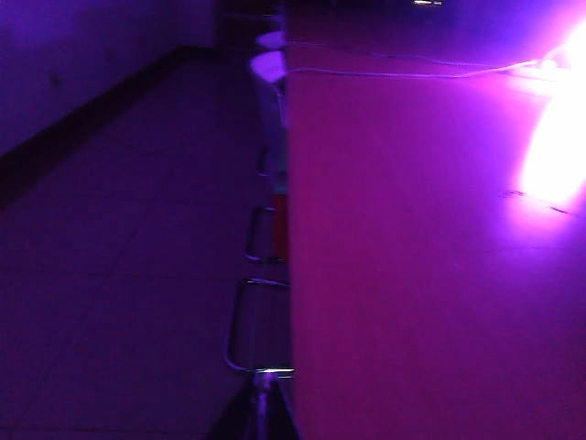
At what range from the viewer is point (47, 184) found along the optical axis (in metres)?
2.31

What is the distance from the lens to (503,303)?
14.27 inches

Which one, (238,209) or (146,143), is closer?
(238,209)

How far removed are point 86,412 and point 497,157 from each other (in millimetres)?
1223

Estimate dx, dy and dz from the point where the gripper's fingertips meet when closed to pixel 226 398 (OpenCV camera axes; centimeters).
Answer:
(-21.1, 48.7, 114.3)

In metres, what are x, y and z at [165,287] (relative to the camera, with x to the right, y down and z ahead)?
(-0.535, 0.262, 1.645)

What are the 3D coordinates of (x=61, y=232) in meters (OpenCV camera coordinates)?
(-1.099, 0.052, 1.922)

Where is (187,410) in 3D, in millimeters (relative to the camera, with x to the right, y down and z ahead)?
(-325, 541, 1197)

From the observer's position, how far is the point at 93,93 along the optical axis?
3.38 m

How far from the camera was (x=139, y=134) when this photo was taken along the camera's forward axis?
10.227 ft

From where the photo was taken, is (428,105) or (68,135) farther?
(68,135)

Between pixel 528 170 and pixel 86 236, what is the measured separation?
1.83m

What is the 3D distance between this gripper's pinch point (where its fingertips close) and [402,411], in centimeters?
19.7

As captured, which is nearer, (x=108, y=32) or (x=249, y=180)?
(x=249, y=180)

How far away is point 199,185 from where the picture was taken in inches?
96.42

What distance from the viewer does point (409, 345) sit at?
30.9 centimetres

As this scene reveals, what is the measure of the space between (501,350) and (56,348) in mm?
1433

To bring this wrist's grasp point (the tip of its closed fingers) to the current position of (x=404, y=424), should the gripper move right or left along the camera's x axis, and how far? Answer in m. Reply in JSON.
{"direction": "right", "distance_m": 0.071}

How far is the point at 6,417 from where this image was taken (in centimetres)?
113.0

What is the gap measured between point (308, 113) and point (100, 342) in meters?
1.05

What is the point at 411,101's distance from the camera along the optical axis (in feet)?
3.46

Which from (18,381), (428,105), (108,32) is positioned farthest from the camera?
(108,32)

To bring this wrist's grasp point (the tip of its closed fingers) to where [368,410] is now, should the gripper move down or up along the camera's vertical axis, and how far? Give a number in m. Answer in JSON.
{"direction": "down", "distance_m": 0.079}

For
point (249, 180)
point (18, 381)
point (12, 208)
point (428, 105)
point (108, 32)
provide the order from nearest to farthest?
point (428, 105) → point (18, 381) → point (12, 208) → point (249, 180) → point (108, 32)

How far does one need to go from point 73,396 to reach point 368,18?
3.13 metres

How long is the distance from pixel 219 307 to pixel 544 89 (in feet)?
4.41

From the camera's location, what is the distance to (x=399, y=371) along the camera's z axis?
0.29 meters
